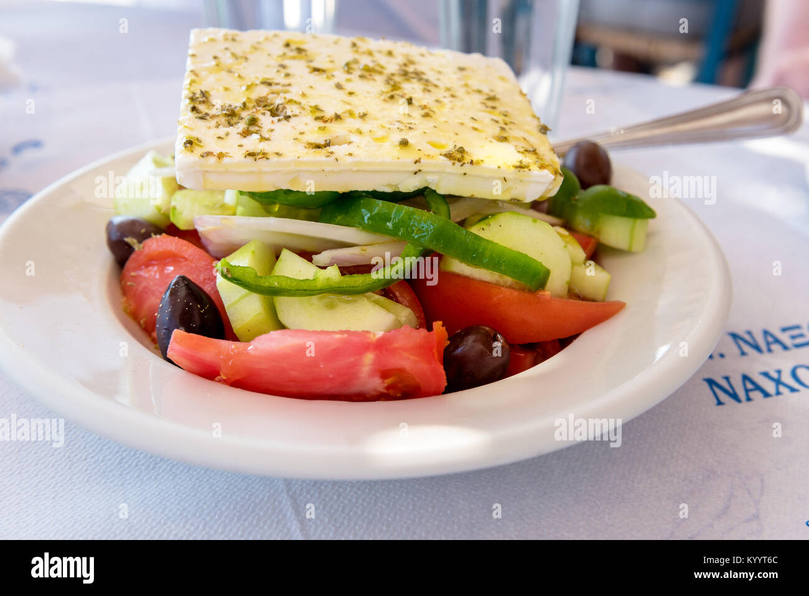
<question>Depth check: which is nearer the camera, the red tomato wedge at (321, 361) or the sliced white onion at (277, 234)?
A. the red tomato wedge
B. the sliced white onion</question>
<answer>A. the red tomato wedge</answer>
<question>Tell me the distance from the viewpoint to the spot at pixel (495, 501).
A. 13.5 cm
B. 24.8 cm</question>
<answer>B. 24.8 cm</answer>
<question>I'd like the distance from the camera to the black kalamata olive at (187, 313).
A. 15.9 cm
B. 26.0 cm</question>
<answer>B. 26.0 cm</answer>
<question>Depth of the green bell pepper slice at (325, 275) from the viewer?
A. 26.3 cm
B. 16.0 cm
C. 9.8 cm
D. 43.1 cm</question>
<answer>A. 26.3 cm</answer>
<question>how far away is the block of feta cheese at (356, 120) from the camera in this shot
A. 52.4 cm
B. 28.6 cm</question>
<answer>B. 28.6 cm</answer>
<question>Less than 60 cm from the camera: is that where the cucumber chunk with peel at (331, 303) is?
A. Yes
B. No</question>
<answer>A. Yes</answer>
